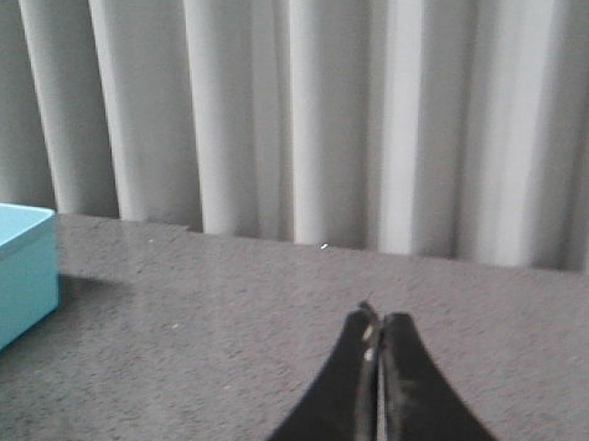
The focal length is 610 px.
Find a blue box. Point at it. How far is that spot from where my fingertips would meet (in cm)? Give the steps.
Where the fingertips would meet: at (382, 353), depth: about 11.7 cm
Blue box: at (17, 260), depth: about 54.9 cm
Ahead = object depth - fingertip depth = 54.9 - 11.7 = 43.2 cm
Right of the fingertips: about -32.4 cm
Down from the fingertips: about 3.2 cm
Straight-line distance = sqrt(ahead^2 + right^2 + down^2) = sqrt(43.2^2 + (-32.4)^2 + 3.2^2) = 54.1 cm
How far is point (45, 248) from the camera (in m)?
0.580
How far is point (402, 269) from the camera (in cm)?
71.0
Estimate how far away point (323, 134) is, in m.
0.713
